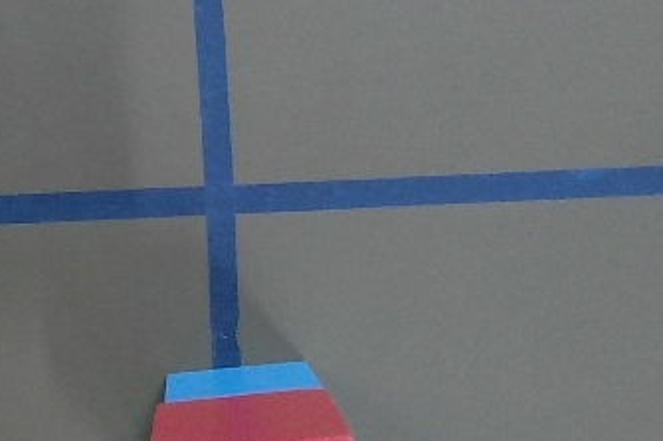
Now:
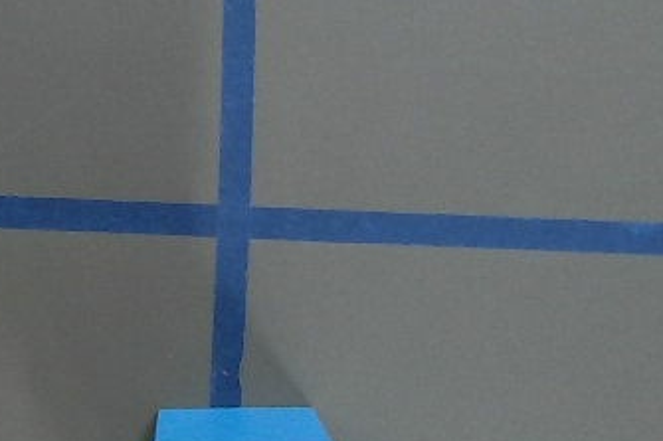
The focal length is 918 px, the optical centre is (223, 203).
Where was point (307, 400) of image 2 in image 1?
[300, 355]
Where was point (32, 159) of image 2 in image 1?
[34, 159]
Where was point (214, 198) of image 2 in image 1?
[201, 180]
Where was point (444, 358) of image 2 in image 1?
[420, 307]
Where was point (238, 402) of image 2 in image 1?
[238, 362]
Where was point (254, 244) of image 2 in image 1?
[239, 218]
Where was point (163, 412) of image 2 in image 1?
[171, 376]
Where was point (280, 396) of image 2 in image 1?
[275, 353]
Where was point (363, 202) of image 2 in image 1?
[334, 173]
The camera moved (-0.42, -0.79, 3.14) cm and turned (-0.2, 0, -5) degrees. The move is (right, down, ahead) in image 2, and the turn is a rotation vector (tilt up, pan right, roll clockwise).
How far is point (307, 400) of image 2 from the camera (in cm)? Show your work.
Same point in image 1: (300, 355)
Lens distortion: small
With the camera's turn undone = (300, 355) rotated by (0.2, 0, 5) degrees = (287, 358)
Parallax in y = 358 − 400 = -42 px
Pixels from centre = 358 − 203 = 155 px
Depth = (focal length × move down − pixels from centre × move ahead) / parallax = (918 × (-0.79) − 155 × 3.14) / (-42) = (-725.22 − 486.7) / (-42) = -1211.92 / (-42) = 28.9 cm
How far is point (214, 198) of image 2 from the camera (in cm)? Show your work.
Same point in image 1: (201, 180)
Lens distortion: small
With the camera's turn undone = (201, 180) rotated by (0.2, 0, 5) degrees = (203, 175)
Parallax in y = 175 − 198 = -23 px
Pixels from centre = 175 − 203 = -28 px
Depth = (focal length × move down − pixels from centre × move ahead) / parallax = (918 × (-0.79) − (-28) × 3.14) / (-23) = (-725.22 − (-87.92)) / (-23) = -637.3 / (-23) = 27.7 cm
